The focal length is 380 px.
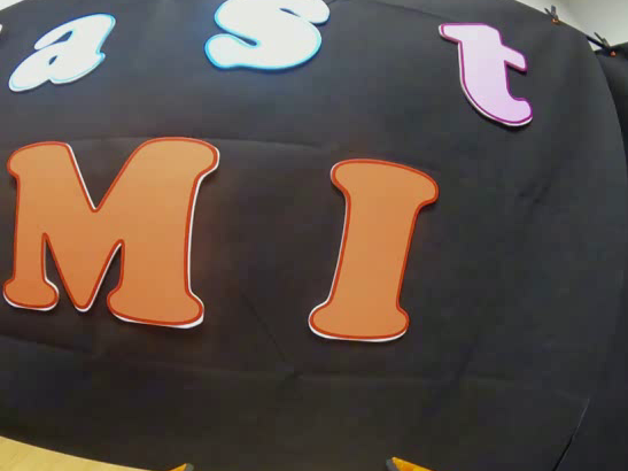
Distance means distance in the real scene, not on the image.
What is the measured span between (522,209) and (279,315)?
1.525 ft

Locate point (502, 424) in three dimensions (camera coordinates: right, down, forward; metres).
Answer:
(0.401, 0.403, 0.585)

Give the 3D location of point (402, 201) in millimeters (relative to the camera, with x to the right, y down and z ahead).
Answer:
(131, -61, 539)

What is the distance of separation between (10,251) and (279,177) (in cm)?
45.5

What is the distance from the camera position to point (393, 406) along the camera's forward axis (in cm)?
56.8

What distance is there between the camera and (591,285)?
0.60 metres

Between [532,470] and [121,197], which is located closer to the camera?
[121,197]

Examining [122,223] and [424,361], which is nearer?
[122,223]

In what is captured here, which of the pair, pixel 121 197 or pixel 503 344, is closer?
pixel 121 197

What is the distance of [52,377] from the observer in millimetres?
484

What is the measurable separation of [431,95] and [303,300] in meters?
0.43

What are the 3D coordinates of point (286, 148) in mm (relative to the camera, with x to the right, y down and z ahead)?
(-36, -142, 512)

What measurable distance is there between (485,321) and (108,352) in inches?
25.01

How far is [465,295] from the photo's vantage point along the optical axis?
567mm

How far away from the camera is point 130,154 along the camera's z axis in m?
0.48

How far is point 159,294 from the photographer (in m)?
0.49

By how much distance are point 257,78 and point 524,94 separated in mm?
477

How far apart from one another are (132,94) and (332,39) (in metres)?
0.32

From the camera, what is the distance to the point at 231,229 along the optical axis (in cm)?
50.3

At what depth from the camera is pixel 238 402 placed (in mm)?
534

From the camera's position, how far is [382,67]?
53.2 cm
